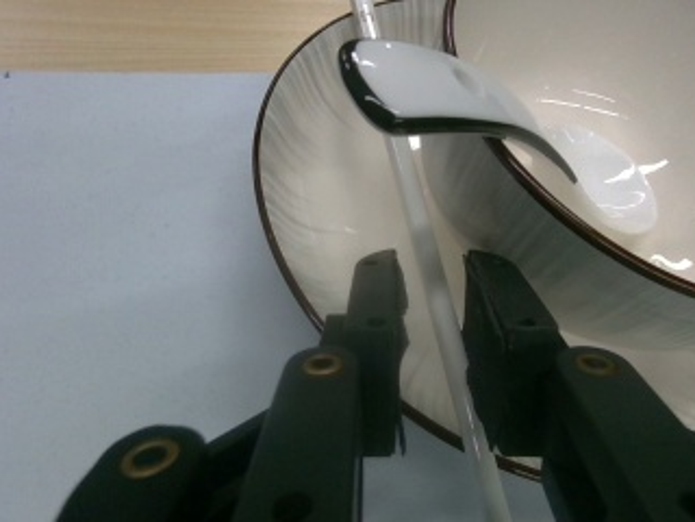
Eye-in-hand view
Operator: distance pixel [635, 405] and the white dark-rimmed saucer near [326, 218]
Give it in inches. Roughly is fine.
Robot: 4
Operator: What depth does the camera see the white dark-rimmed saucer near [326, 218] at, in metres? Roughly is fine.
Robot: 0.15
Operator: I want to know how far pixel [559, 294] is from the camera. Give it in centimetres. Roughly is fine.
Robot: 9
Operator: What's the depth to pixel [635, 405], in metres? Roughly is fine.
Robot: 0.06
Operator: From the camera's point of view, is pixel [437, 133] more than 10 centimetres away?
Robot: No.
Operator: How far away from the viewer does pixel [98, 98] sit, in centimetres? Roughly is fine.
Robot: 17
